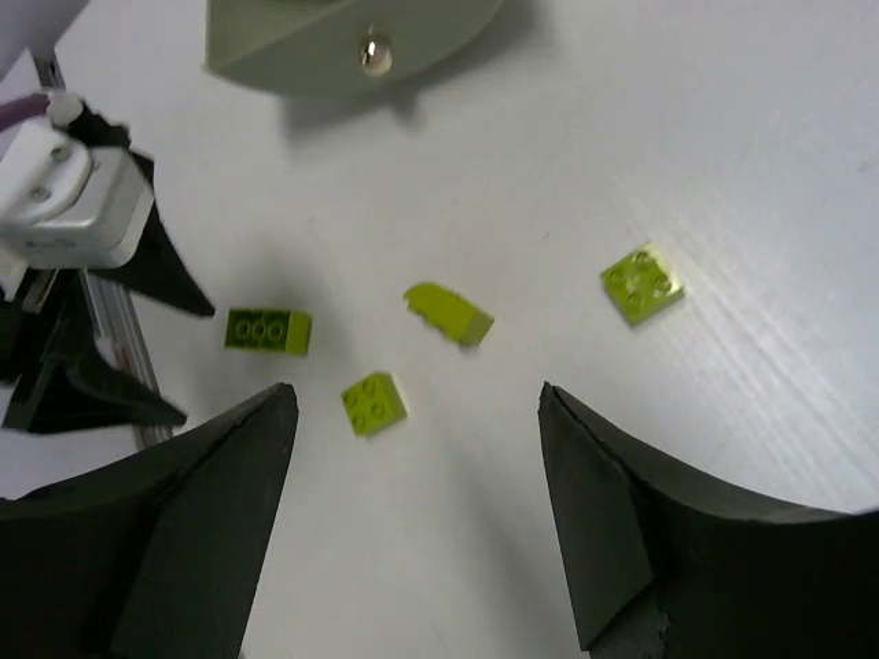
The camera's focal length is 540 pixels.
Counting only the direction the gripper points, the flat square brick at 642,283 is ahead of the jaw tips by 120 mm.
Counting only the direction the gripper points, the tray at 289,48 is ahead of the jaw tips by 263 mm.
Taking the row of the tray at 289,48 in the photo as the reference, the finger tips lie below it.
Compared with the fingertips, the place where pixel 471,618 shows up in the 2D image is lower.
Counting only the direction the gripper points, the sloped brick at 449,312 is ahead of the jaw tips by 130 mm.
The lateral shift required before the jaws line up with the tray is 88 mm left.
